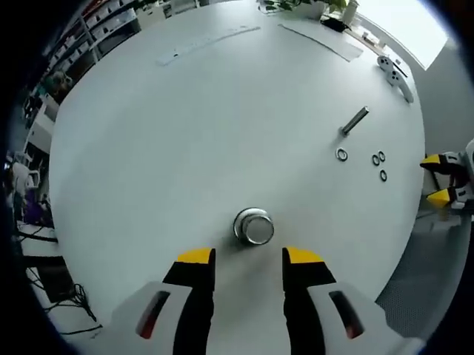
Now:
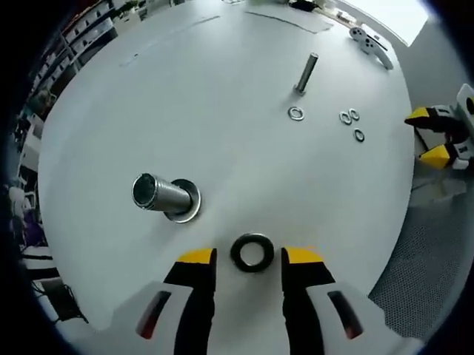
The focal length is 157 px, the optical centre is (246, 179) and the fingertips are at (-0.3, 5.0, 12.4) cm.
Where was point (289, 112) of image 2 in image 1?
[336, 154]
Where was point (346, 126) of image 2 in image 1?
[374, 166]
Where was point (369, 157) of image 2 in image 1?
[388, 194]
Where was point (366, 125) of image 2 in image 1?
[388, 165]
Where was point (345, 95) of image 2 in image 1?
[375, 134]
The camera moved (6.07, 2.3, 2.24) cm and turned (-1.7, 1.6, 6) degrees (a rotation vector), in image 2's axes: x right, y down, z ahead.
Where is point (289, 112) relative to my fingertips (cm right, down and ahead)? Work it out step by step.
Same point in image 1: (336, 154)
Lens distortion: too large to triangulate
Estimated depth ≈ 16.0 cm
Right of the camera ≈ 4.9 cm
Down from the camera ≈ -7.5 cm
Offset = (right, down, depth) − fingertips = (4.9, -7.5, 16.0) − (-0.3, 5.0, 12.4) = (5.2, -12.5, 3.6) cm
Between the fingers? no
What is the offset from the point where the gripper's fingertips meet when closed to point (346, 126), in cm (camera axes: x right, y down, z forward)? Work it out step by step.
Same point in image 1: (374, 166)
Lens distortion: too large to triangulate
Estimated depth ≈ 16.1 cm
Right of the camera ≈ 12.7 cm
Down from the camera ≈ -6.8 cm
Offset = (right, down, depth) − fingertips = (12.7, -6.8, 16.1) − (-0.3, 5.0, 12.4) = (13.0, -11.8, 3.7) cm
Between the fingers? no
